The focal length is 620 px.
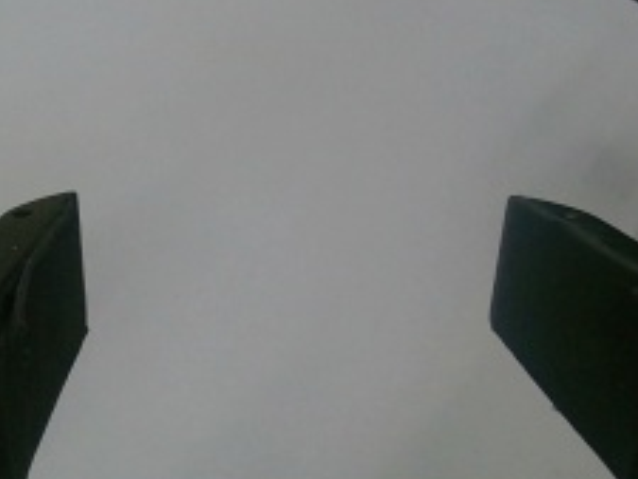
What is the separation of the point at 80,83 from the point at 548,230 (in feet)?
0.854

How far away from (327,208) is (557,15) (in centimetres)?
26.1

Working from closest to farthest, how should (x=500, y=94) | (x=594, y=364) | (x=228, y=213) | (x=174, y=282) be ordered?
(x=594, y=364)
(x=174, y=282)
(x=228, y=213)
(x=500, y=94)

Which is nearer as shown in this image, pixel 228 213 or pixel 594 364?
pixel 594 364

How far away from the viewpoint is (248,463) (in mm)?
232

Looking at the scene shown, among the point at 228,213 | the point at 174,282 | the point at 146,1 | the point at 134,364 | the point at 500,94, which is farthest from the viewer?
the point at 500,94

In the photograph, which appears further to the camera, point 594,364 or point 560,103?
point 560,103

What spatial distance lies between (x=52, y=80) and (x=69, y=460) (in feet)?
0.595

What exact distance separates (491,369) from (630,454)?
0.215 metres

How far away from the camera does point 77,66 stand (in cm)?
29.7

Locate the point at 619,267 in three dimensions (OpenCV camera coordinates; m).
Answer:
(0.037, 0.003, 0.083)

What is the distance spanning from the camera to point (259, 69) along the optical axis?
338 mm

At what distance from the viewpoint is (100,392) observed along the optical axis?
0.738 feet

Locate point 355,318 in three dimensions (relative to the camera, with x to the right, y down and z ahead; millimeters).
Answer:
(15, 35, 279)

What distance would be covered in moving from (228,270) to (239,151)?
68mm

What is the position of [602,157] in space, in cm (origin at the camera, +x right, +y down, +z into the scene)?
(16.6, -4.9, 39.2)

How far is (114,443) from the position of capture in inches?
8.58

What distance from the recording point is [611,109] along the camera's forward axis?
16.50 inches

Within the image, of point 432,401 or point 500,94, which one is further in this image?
point 500,94

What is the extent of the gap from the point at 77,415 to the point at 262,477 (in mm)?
72

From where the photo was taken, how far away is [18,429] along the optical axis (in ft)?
0.229

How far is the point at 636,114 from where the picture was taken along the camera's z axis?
1.390ft

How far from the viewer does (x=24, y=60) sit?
288 millimetres
